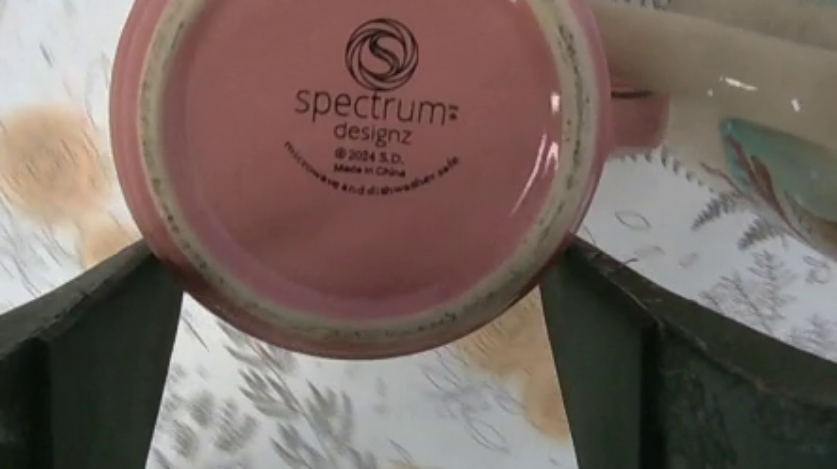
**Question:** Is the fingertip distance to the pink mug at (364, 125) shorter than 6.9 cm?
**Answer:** yes

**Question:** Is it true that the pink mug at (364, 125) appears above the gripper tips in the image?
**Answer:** yes

